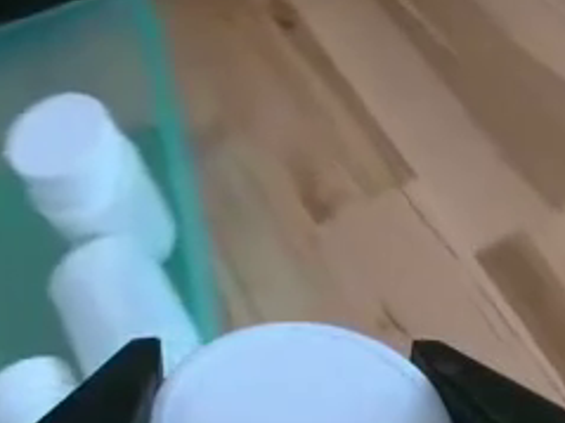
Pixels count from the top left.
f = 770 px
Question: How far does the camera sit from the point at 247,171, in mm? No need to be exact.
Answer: 320 millimeters.

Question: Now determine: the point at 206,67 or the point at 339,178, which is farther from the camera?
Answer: The point at 206,67.

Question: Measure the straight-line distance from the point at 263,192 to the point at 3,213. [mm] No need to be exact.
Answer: 115 millimeters.

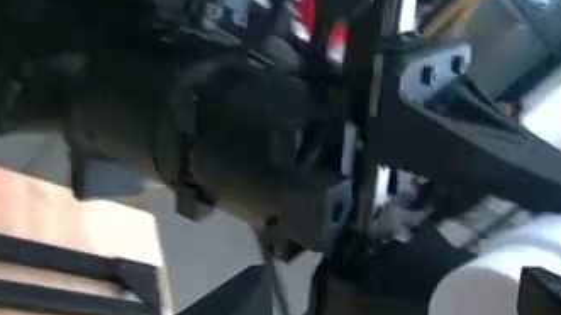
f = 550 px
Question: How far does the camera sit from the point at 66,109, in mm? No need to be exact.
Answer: 225 millimeters.

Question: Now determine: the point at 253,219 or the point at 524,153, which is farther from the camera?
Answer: The point at 253,219.

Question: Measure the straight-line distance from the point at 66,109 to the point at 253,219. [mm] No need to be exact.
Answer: 90 millimeters.

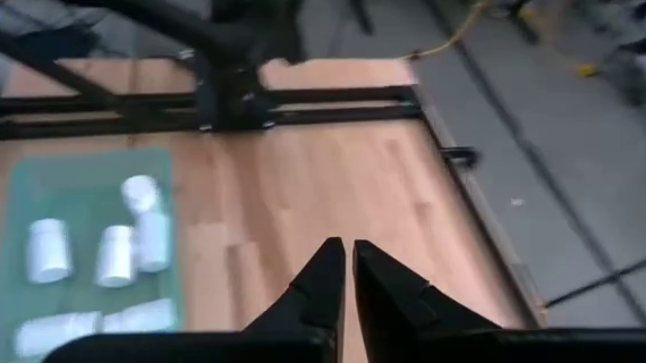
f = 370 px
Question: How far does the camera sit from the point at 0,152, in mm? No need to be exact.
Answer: 536 millimeters.

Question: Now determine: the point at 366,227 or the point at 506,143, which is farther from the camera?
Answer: The point at 506,143.

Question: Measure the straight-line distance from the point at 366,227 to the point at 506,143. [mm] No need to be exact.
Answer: 1771 millimeters.

